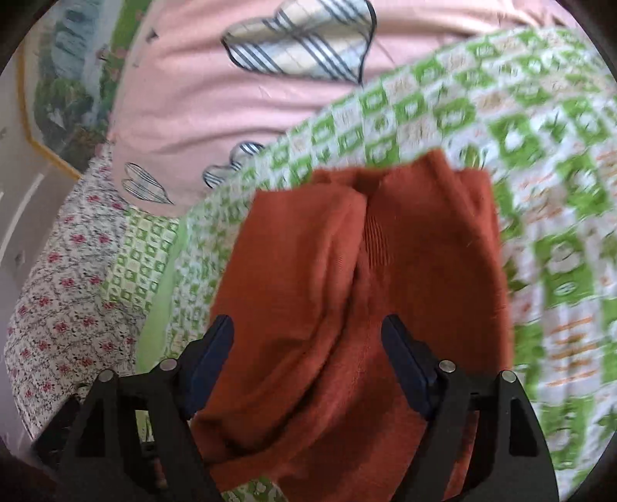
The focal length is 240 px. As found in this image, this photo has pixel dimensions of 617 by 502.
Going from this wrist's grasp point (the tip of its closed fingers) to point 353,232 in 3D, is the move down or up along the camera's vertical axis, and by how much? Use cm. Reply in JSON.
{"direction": "up", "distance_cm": 5.2}

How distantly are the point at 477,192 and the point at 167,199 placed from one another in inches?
28.94

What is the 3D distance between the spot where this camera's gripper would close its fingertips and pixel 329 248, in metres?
0.058

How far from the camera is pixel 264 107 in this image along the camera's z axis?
1.068 ft

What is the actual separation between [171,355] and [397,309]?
476mm

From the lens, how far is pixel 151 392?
5.4 centimetres

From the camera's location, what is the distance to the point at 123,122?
0.356 metres

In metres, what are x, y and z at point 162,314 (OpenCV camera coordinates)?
(-0.397, 0.166, 0.552)

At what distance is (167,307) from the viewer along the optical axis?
21.19 inches

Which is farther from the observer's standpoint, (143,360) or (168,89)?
(143,360)

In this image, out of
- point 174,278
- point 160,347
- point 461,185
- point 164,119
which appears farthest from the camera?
point 174,278

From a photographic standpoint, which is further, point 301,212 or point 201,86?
point 201,86

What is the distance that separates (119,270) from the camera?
628mm

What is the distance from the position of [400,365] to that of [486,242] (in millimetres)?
77

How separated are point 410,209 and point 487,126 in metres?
0.099

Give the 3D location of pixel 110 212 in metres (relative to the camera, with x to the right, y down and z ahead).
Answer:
(-0.687, -0.146, 0.611)

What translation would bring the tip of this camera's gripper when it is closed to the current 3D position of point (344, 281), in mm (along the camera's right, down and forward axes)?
(25, -18, 28)

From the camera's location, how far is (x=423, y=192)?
5.26 inches

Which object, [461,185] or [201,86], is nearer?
[461,185]

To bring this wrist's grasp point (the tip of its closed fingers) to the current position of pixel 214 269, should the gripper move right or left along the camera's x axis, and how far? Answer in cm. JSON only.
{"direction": "left", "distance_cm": 16.0}

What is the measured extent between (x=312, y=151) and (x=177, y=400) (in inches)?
11.95

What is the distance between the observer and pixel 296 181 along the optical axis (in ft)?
0.987

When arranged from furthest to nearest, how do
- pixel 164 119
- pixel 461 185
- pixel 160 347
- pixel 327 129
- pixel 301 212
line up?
pixel 160 347, pixel 164 119, pixel 327 129, pixel 301 212, pixel 461 185

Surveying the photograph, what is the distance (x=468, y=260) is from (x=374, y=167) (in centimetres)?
13.0

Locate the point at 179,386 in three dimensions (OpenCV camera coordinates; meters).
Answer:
(-0.043, 0.045, 0.063)

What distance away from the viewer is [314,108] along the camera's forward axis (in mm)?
315

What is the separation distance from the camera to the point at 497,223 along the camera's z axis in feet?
0.353
